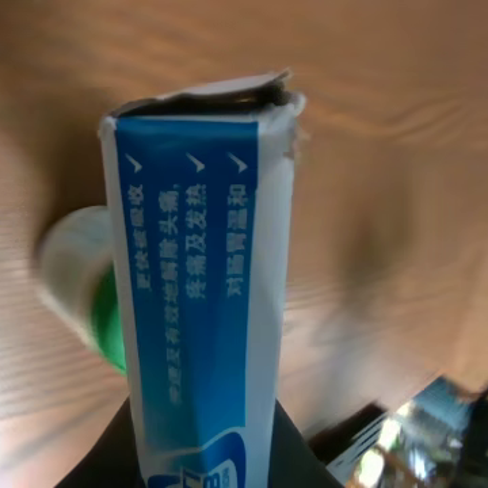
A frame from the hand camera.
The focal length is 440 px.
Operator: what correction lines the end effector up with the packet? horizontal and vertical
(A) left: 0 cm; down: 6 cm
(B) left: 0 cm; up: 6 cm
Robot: (B) left: 0 cm; up: 6 cm
